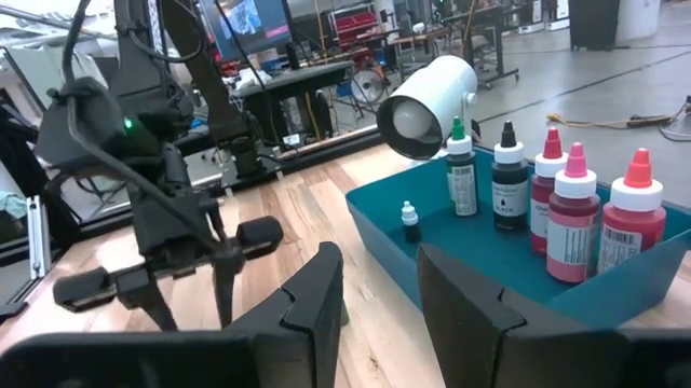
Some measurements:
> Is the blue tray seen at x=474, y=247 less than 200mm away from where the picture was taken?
No
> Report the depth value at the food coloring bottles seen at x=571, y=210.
It's roughly 277mm from the lens.
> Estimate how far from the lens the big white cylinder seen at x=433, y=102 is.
489mm from the camera.
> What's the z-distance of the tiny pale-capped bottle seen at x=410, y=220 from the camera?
Roughly 407mm.
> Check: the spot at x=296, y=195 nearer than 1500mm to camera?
Yes
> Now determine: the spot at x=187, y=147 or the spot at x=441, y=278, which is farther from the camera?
It's the spot at x=187, y=147.
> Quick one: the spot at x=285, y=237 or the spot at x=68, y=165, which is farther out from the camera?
That's the spot at x=285, y=237.
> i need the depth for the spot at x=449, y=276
Maybe 81mm.
